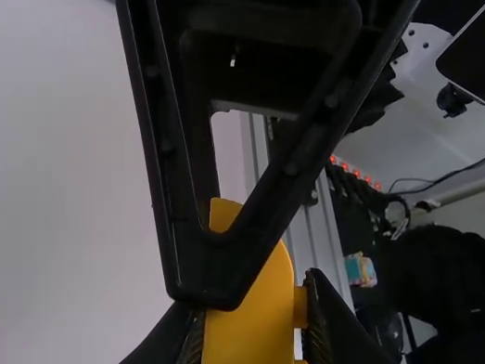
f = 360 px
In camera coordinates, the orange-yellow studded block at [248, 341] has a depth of 7.7 cm.
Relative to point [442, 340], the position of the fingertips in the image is higher.
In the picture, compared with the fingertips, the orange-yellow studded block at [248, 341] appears lower.
